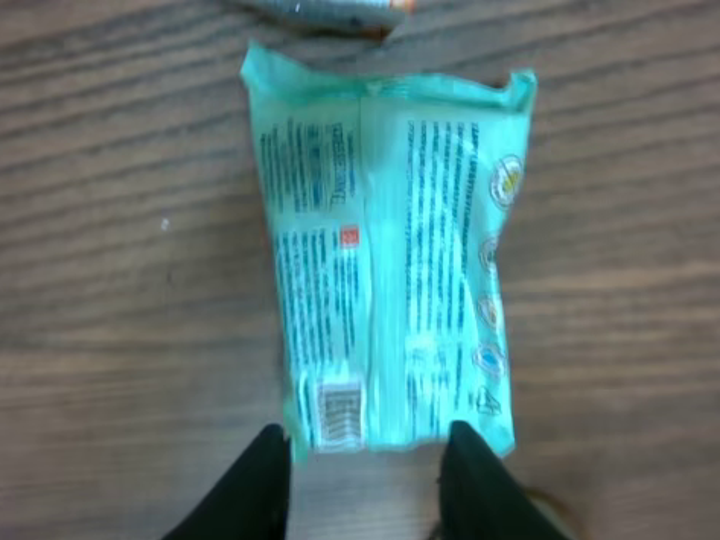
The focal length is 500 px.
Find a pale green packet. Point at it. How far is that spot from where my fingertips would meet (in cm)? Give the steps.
Where the fingertips would meet: pixel (351, 450), depth ≈ 9.5 cm
Pale green packet: pixel (391, 152), depth ≈ 12.3 cm
Forward = object depth - fingertip depth = 12.3 - 9.5 = 2.8 cm
Right of the fingertips ≈ 1.0 cm
Down from the fingertips ≈ -6.4 cm
Distance = √(forward² + right² + down²) = √(2.8² + 1.0² + (-6.4)²) = 7.1 cm
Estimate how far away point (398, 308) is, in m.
0.142
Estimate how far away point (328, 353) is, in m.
0.145
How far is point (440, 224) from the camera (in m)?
0.133
